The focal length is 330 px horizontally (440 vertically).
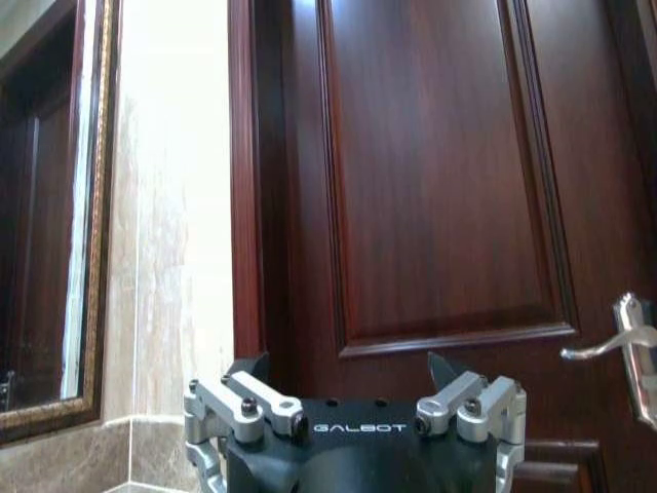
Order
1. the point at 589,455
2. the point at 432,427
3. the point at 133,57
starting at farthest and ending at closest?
the point at 133,57 → the point at 589,455 → the point at 432,427

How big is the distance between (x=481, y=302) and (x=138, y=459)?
0.85 meters

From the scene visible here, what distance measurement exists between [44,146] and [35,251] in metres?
0.37

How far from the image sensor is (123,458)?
2.703ft

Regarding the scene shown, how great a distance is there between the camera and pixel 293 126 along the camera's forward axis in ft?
2.87

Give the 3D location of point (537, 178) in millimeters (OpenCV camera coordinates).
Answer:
(365, -97, 600)

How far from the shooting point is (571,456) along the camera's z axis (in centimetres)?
53.5

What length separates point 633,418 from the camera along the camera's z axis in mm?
506

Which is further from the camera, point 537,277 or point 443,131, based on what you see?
point 443,131

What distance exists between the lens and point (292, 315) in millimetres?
796

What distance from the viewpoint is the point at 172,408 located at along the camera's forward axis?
0.81m

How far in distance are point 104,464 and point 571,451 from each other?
0.98 metres

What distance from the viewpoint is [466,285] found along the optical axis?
0.64 metres

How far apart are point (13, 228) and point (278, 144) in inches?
59.15

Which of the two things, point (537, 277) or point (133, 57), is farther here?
point (133, 57)

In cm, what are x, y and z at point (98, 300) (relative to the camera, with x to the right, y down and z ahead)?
(-59.3, 9.4, 82.2)

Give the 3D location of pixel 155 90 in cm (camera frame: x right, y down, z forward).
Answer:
(-55.2, -36.7, 101.5)

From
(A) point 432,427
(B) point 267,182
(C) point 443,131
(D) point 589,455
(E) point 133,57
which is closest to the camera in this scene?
(A) point 432,427

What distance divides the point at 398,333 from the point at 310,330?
0.691ft

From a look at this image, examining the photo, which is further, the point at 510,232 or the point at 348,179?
the point at 348,179

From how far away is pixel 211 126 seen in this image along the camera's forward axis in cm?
88.9

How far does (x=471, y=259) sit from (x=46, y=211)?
1.73 meters

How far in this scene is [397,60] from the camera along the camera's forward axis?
2.473 ft
